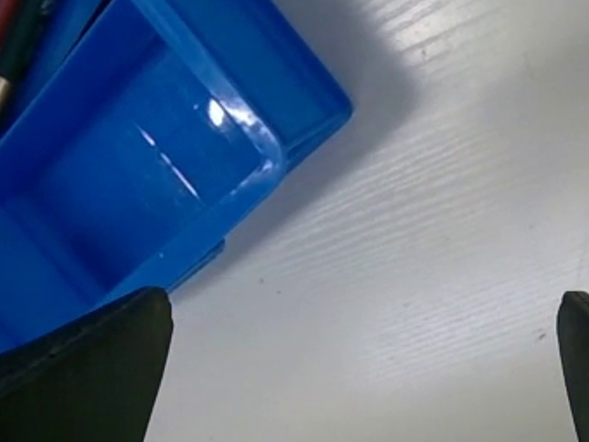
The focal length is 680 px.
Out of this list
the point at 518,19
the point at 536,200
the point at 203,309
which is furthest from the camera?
the point at 203,309

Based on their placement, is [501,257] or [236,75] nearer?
[236,75]

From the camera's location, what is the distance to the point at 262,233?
0.341m

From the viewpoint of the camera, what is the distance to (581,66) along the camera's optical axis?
0.830 ft

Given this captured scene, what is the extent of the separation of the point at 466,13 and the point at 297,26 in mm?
74

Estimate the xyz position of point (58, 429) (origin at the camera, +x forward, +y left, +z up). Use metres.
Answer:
(0.109, 0.036, -0.032)

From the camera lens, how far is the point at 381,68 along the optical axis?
0.287 meters

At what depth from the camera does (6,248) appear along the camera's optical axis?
0.363 metres

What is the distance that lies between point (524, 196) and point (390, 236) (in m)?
0.065

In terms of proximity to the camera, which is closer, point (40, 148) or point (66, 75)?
point (66, 75)

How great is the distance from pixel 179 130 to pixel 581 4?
19.0 centimetres

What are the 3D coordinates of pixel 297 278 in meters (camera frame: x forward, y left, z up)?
(0.342, -0.002, -0.028)

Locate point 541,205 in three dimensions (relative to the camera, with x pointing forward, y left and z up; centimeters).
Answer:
(27.9, -10.5, 0.7)

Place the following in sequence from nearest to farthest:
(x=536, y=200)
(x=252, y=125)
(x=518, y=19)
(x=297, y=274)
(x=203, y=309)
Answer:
(x=252, y=125), (x=518, y=19), (x=536, y=200), (x=297, y=274), (x=203, y=309)

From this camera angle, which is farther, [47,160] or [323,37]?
[47,160]

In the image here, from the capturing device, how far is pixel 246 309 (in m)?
0.362

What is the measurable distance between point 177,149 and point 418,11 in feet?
0.446

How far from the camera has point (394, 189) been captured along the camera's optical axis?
0.304m

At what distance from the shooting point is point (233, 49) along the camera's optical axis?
9.80 inches

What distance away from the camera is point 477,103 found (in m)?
0.275

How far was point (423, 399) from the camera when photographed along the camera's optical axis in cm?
33.7

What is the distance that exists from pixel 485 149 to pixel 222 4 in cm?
12.2

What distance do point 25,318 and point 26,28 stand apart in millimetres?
138
